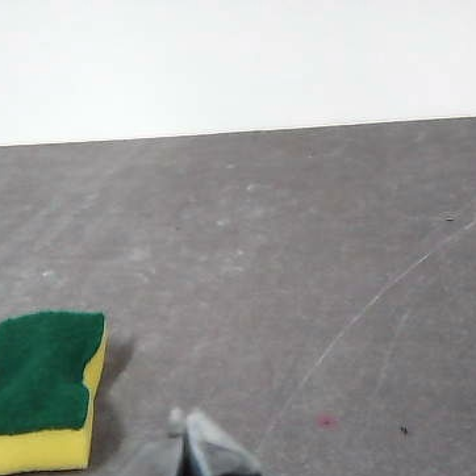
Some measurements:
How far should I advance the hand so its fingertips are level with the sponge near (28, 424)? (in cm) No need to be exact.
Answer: 13
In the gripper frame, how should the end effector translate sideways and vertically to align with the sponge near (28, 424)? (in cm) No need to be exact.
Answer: 8 left; 8 down
